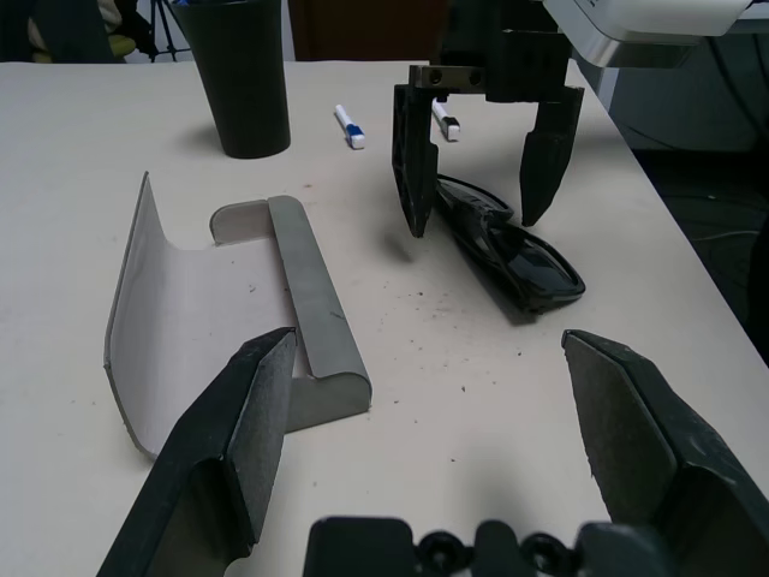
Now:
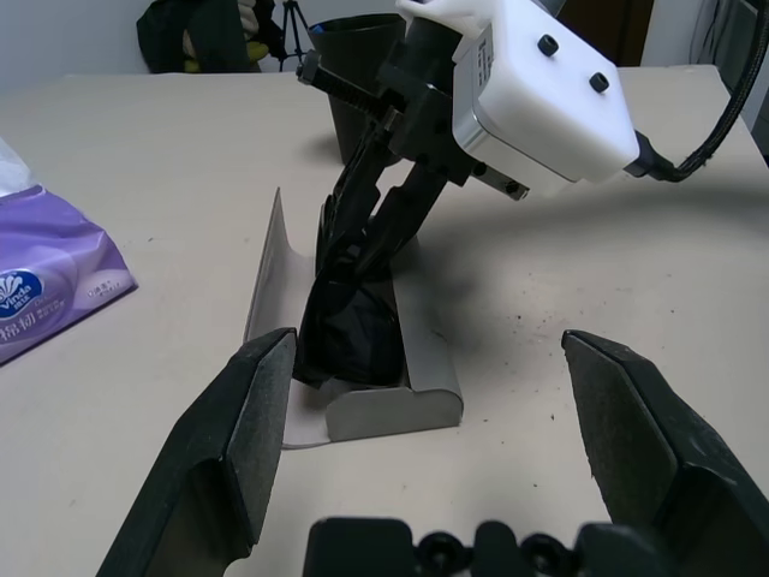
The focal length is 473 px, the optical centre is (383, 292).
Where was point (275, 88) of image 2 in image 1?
[143, 79]
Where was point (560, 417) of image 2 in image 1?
[472, 390]
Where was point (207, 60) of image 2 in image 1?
[61, 54]
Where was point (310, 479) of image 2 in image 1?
hidden
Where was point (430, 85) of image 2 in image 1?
moved
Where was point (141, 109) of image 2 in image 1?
out of view
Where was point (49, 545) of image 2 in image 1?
out of view
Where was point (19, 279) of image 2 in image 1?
out of view
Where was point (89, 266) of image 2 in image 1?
out of view
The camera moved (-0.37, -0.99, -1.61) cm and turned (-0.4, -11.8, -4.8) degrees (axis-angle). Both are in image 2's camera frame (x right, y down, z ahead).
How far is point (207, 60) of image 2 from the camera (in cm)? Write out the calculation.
In image 1: (61, 54)
Lens distortion: small
Without the rotation = (61, 54) rotated by (0.4, 11.8, 4.8) degrees = (205, 55)
Shift in y = 55 - 60 = -5 px, too small to triangulate
Estimated depth ≈ 143.2 cm
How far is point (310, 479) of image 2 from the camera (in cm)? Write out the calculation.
In image 1: hidden, so can't triangulate
Estimated depth ≈ 18.2 cm
